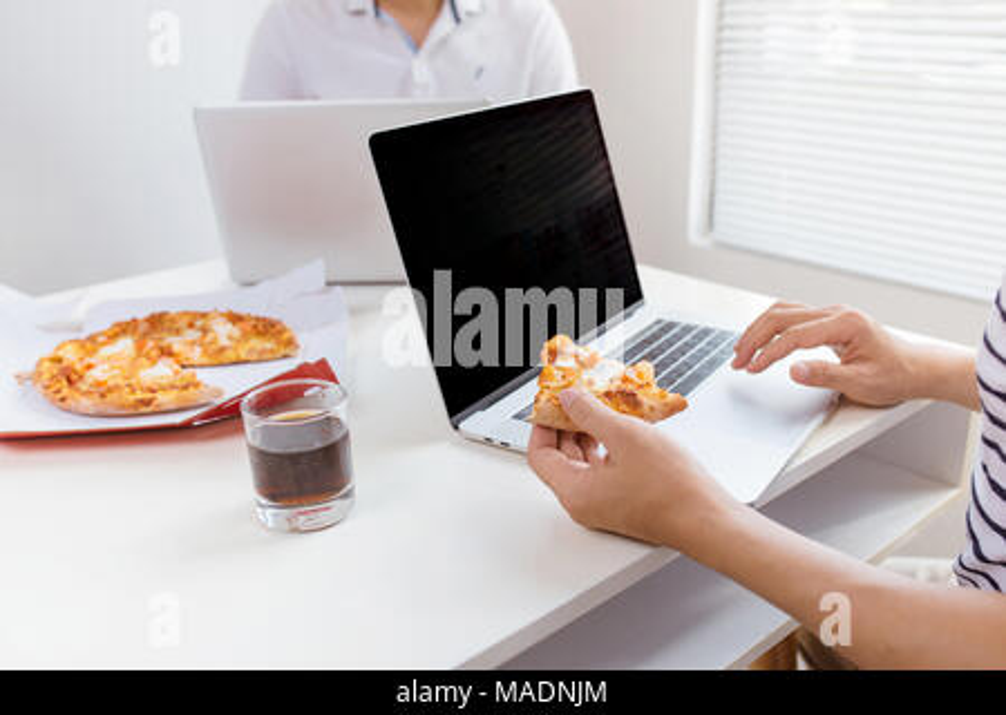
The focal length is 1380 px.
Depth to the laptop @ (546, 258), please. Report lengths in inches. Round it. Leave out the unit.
42
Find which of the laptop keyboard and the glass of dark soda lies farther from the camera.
laptop keyboard
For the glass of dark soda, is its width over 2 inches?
yes
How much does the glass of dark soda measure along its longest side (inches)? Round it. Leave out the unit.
4
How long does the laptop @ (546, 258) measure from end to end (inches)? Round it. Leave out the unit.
15
